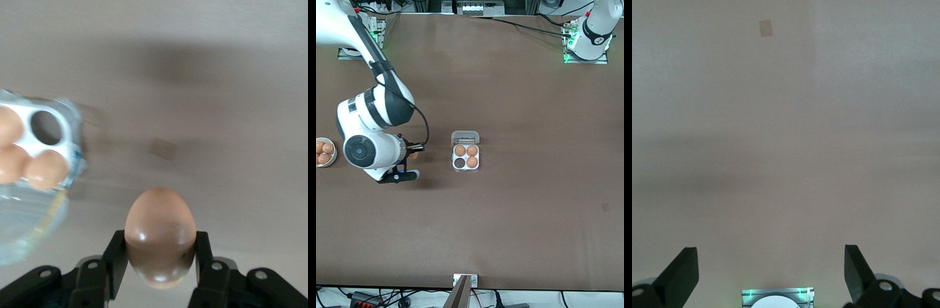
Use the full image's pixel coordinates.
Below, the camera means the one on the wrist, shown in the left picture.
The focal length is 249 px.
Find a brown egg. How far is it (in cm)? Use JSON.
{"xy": [161, 234], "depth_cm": 13.3}
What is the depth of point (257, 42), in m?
0.235
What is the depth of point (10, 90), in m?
0.283
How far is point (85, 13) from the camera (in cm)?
24.0
